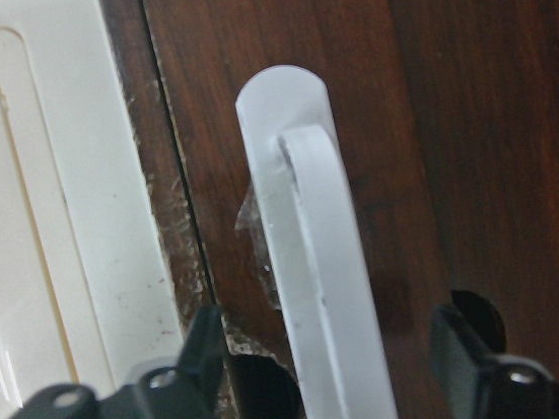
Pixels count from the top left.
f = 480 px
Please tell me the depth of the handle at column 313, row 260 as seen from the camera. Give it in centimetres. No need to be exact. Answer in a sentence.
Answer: Measured from the camera, the handle at column 313, row 260 is 12cm away.
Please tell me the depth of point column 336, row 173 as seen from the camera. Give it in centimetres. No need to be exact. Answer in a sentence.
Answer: Measured from the camera, point column 336, row 173 is 12cm away.
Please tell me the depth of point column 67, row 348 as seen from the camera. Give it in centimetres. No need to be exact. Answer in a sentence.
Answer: Measured from the camera, point column 67, row 348 is 17cm away.
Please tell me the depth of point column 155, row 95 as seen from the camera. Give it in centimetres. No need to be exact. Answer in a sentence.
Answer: Measured from the camera, point column 155, row 95 is 15cm away.
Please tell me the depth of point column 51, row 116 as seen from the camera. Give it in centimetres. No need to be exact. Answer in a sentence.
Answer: Measured from the camera, point column 51, row 116 is 16cm away.
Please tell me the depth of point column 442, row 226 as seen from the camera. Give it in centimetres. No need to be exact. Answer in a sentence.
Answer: Measured from the camera, point column 442, row 226 is 17cm away.
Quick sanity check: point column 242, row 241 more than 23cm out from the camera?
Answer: No.
